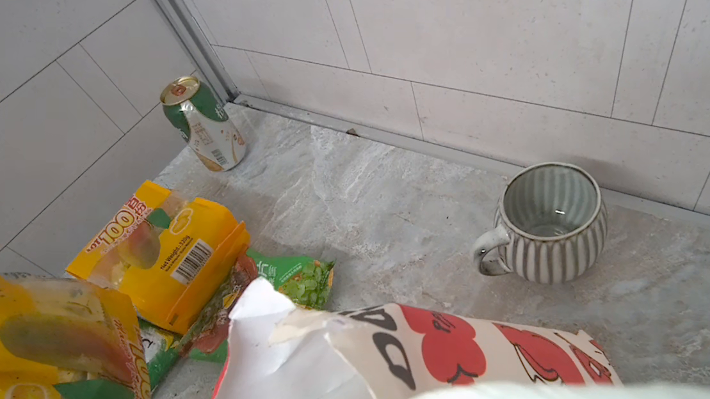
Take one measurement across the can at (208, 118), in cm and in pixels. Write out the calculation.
Real size ≈ 6.2 cm
Edge pixels: (184, 138), (223, 107)
Size in the image = √((223 - 184)² + (138 - 107)²) = 50 px
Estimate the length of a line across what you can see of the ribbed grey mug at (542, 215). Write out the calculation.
Real size ≈ 10.9 cm
Edge pixels: (533, 281), (551, 162)
Size in the image = √((551 - 533)² + (281 - 162)²) = 120 px
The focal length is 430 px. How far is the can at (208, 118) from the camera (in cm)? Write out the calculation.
Distance = focal length · real size / size in the image = 430 · 6.2 / 50 = 53.3 cm
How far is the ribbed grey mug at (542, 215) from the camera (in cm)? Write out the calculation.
Distance = focal length · real size / size in the image = 430 · 10.9 / 120 = 39.1 cm
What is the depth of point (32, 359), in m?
0.26
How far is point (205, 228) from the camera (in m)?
0.48
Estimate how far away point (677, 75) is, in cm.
36.5
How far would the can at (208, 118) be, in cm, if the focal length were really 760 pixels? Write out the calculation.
Distance = focal length · real size / size in the image = 760 · 6.2 / 50 = 94.2 cm
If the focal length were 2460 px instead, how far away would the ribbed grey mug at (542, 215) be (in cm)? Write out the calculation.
Distance = focal length · real size / size in the image = 2460 · 10.9 / 120 = 223.4 cm
